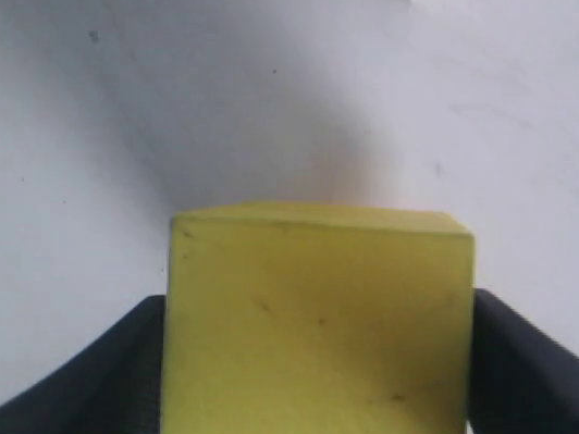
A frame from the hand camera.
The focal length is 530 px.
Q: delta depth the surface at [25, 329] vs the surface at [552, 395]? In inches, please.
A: Roughly 5.9 inches
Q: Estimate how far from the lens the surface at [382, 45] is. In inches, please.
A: Roughly 6.7 inches
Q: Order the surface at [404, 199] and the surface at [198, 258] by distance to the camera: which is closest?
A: The surface at [198, 258]
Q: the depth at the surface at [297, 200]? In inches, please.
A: Roughly 7.3 inches
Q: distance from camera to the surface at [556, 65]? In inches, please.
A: Roughly 6.2 inches
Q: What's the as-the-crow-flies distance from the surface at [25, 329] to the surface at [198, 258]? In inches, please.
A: Roughly 6.4 inches
